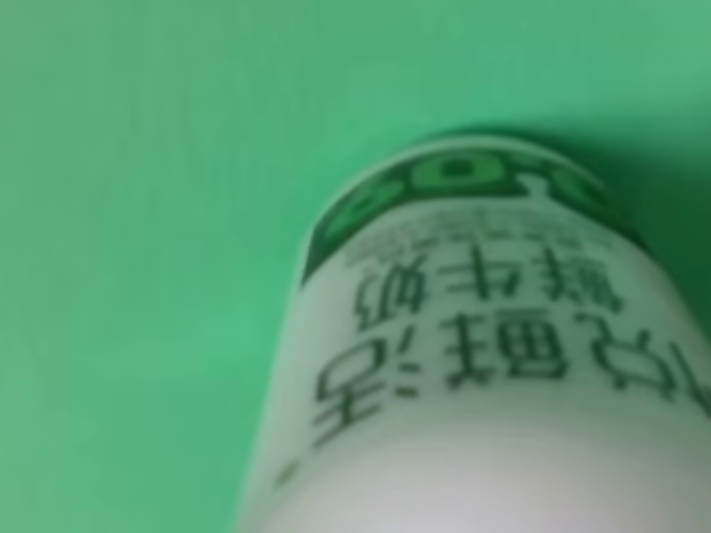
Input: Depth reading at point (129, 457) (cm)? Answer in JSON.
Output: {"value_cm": 17.3}
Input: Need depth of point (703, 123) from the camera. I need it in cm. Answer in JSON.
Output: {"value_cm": 15.2}
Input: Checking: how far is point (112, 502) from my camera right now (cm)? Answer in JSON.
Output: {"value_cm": 17.5}
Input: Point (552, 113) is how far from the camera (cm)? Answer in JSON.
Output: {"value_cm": 15.3}
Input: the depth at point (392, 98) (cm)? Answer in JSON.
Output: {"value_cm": 15.3}
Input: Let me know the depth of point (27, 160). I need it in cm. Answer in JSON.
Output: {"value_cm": 15.9}
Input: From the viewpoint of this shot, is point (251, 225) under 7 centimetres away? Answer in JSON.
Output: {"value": false}
